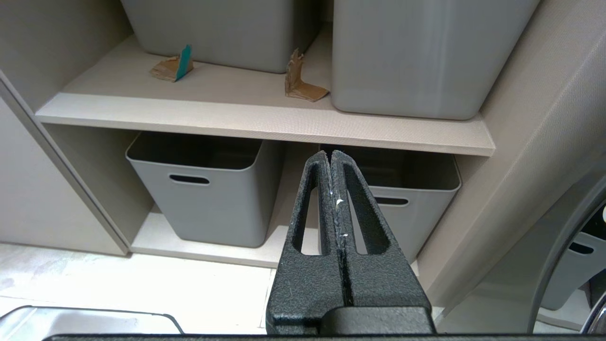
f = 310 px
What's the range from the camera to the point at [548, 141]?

36.4 centimeters

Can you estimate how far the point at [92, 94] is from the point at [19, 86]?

9.2 centimeters

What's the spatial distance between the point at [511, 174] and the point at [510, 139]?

4.9 centimeters

